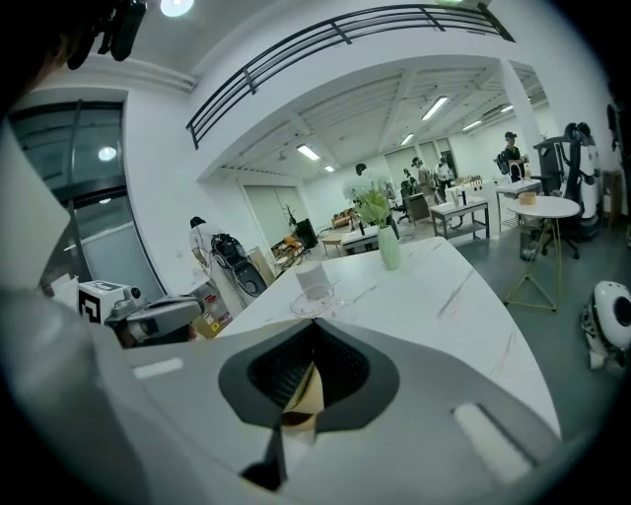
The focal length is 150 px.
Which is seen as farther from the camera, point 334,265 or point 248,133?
point 248,133

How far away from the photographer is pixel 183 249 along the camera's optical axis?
182.4cm

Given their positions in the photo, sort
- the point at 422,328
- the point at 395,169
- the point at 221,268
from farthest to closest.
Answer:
the point at 395,169 > the point at 221,268 > the point at 422,328

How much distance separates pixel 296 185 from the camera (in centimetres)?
573.9

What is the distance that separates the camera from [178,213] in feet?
6.066

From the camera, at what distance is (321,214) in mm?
5781

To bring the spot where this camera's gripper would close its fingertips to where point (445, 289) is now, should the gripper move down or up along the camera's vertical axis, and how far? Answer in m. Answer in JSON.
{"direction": "down", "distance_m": 0.037}

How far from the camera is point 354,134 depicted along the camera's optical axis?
3463 millimetres

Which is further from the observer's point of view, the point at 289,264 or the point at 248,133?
the point at 289,264

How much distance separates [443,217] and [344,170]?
14.575 ft

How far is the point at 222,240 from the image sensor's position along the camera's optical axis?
138.9 centimetres

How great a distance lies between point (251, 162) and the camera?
10.247 ft

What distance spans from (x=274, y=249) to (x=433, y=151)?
22.198 ft

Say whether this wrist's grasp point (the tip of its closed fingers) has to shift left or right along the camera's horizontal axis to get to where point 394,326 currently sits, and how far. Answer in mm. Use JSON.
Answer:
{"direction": "right", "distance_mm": 148}

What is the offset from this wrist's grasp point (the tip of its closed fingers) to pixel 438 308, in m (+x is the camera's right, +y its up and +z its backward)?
(0.233, -0.062, -0.112)

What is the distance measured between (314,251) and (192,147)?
4.240m

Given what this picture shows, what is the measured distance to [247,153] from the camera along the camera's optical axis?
2664 mm

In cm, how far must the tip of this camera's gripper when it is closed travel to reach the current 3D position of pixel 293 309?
19.7

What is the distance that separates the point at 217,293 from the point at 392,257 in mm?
2218

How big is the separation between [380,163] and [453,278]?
6.044 meters

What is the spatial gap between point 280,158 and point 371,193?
10.235 ft

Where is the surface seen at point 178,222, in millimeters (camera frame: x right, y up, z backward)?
(-2146, 376, -1830)

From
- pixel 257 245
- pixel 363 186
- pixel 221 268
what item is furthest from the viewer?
pixel 257 245

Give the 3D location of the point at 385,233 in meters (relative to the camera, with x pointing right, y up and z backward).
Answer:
(0.189, 0.036, -0.387)

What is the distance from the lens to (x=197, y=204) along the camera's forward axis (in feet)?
7.166

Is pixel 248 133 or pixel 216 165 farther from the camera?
pixel 216 165

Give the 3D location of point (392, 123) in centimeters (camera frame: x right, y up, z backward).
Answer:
(196.1, 313.3, -291.0)
